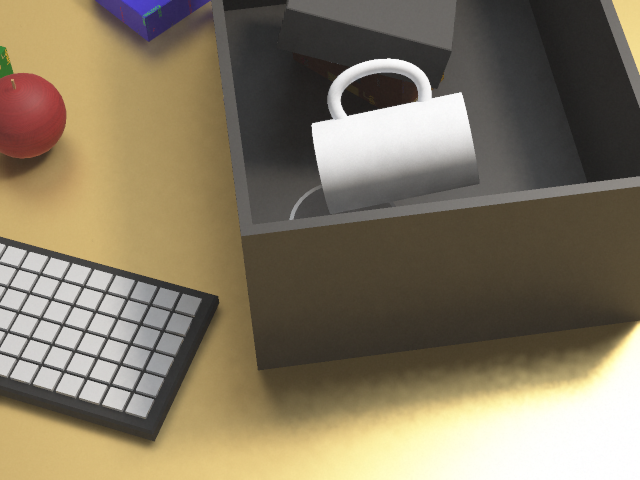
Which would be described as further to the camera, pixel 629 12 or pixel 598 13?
pixel 629 12

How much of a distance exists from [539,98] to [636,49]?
11.0cm

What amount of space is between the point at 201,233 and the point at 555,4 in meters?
0.36

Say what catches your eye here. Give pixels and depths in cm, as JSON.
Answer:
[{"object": "mug", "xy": [393, 144], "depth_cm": 101.6}]

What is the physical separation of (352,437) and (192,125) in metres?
0.34

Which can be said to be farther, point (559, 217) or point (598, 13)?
point (598, 13)

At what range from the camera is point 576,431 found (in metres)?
1.04

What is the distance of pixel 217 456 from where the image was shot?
3.409 ft

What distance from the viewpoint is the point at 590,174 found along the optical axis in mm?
1166

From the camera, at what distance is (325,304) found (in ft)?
3.36

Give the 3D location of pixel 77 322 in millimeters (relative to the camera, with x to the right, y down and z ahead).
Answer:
(-187, 64, 1094)

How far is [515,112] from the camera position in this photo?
1.23m

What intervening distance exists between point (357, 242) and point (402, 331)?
0.404 feet

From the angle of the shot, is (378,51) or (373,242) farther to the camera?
(378,51)

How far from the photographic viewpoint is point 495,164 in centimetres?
119.4

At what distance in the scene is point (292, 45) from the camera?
1.12m

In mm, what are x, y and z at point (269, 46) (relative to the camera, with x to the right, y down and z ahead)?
(-46, -176, 1286)

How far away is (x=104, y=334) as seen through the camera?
1.09 meters
